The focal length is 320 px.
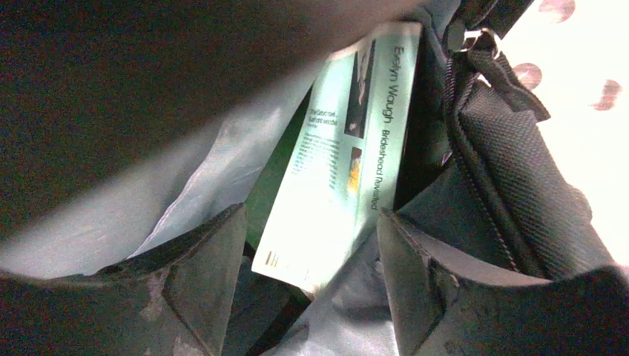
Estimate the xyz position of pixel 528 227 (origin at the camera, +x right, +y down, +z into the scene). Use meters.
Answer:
(0.061, 0.014, 0.092)

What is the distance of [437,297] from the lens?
3.03 inches

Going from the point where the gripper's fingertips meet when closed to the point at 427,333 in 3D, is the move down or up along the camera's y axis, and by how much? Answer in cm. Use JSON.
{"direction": "down", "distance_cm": 2.3}

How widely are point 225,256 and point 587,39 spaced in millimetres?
241

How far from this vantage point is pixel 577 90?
0.197 metres

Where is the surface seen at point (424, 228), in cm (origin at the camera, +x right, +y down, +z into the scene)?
(4.2, 1.9, 12.3)

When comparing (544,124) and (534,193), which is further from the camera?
(544,124)

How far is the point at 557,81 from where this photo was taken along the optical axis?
201mm

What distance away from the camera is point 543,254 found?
0.294ft

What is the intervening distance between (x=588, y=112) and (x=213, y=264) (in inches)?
9.10

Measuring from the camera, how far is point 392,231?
0.121 meters

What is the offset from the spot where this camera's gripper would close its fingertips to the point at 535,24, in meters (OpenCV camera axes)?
(0.144, -0.117, 0.055)

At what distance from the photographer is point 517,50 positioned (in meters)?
0.210

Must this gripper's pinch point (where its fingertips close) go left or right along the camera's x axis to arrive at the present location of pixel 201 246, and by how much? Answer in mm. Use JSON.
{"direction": "left", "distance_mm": 31}

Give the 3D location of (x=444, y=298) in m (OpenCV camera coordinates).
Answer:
(0.029, 0.027, 0.072)

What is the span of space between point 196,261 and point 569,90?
23.4 cm

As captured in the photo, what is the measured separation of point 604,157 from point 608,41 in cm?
8.2

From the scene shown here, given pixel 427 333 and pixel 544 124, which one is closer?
pixel 427 333

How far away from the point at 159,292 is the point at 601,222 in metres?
0.289

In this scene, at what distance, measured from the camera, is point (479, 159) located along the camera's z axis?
0.099 m

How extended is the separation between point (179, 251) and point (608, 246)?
28.6 centimetres

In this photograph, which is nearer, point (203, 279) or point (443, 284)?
point (443, 284)

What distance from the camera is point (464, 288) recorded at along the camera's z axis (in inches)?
2.50

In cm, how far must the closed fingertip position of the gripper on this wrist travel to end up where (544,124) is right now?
16.9

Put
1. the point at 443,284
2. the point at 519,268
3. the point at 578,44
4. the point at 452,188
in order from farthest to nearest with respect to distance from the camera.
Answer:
the point at 578,44
the point at 452,188
the point at 519,268
the point at 443,284

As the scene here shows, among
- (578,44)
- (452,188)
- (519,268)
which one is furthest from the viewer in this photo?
(578,44)

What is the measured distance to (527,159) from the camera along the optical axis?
0.306 feet
